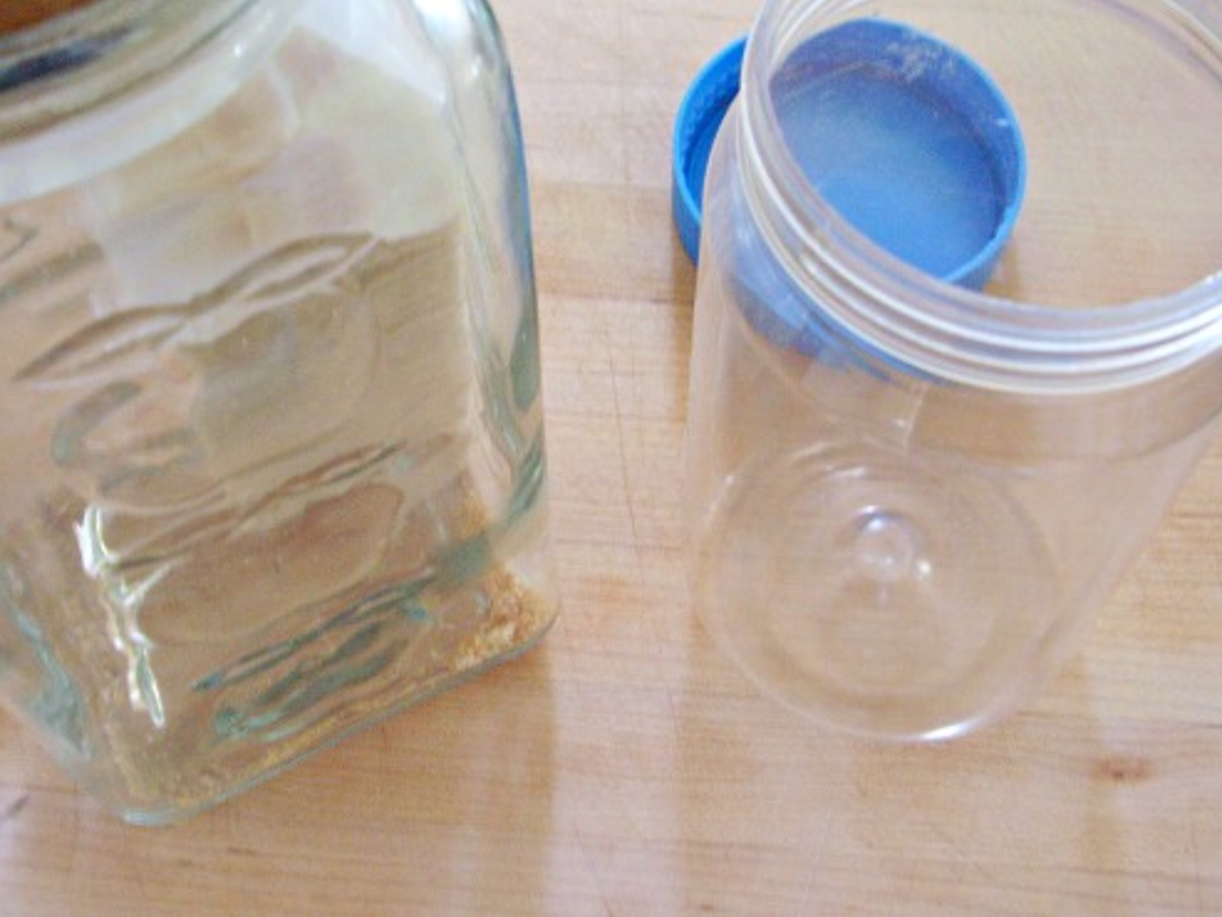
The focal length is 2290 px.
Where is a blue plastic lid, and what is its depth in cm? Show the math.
Position in the image: (876, 144)
Edges: (685, 95), (1022, 182)
Apparent size = √((1022 - 685)² + (182 - 95)²) = 348 px
True size ≈ 8.8 cm
Depth = focal length · true size / apparent size = 2290 · 8.8 / 348 = 57.9 cm
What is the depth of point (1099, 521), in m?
0.54
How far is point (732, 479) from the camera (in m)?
0.58
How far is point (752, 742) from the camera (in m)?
0.52
